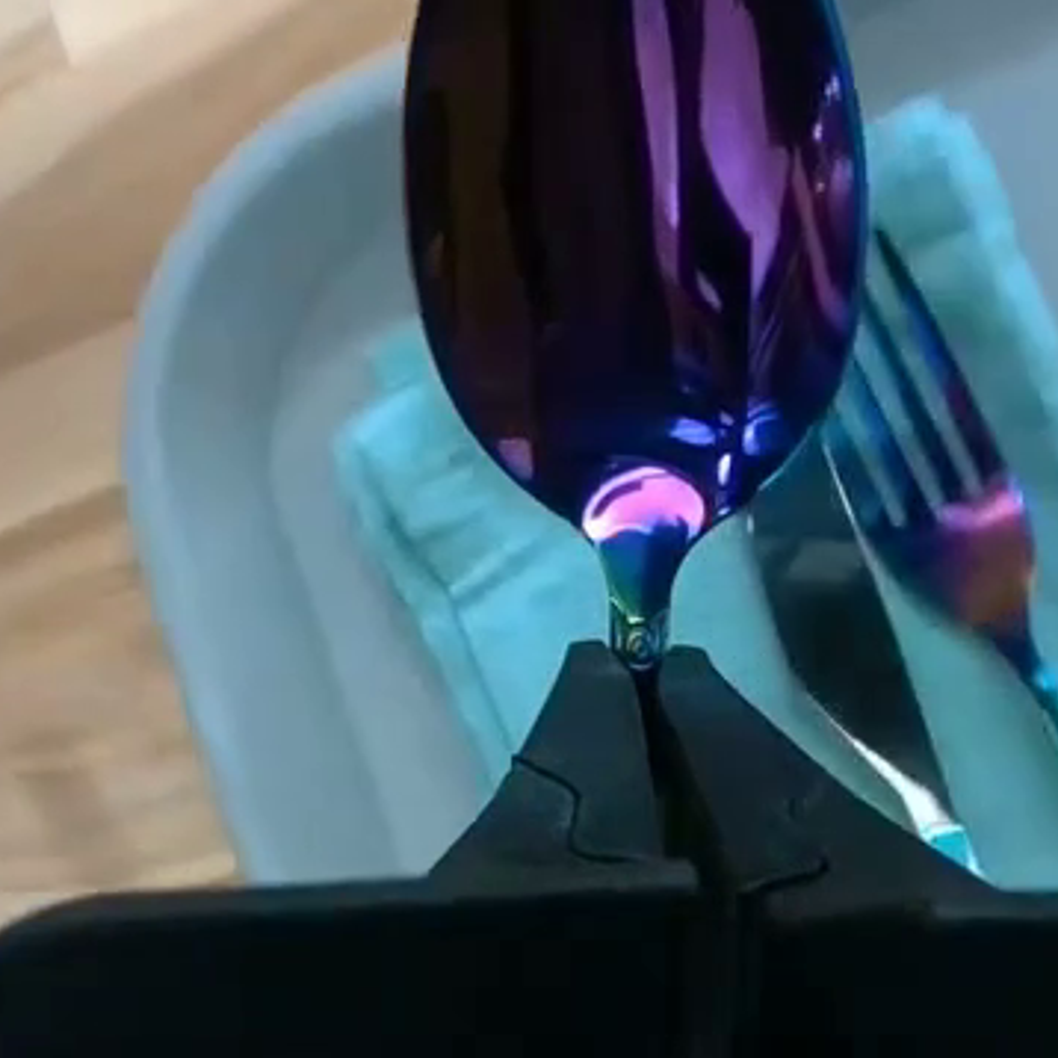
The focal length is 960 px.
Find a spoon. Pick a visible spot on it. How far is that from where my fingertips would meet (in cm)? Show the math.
Where the fingertips would meet: at (666, 702), depth ≈ 11.0 cm
Spoon: at (639, 155), depth ≈ 9.0 cm
Ahead = object depth - fingertip depth = 9.0 - 11.0 = -2.0 cm
Right of the fingertips ≈ -0.4 cm
Down from the fingertips ≈ -5.5 cm
Straight-line distance = √(ahead² + right² + down²) = √((-2.0)² + (-0.4)² + (-5.5)²) = 5.9 cm
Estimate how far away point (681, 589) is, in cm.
17.1
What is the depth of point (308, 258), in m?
0.178
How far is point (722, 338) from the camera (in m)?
0.095
